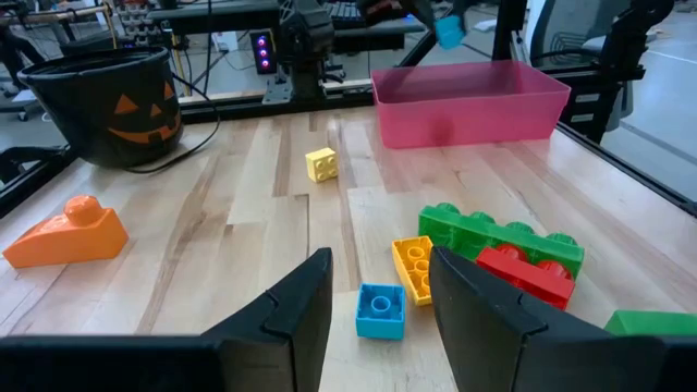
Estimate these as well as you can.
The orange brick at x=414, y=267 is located 6.5 in from the end effector's fingertips.
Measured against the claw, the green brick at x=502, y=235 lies right.
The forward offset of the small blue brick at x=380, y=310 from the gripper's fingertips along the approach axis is 3.8 in.
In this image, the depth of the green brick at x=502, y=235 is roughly 10.9 in.
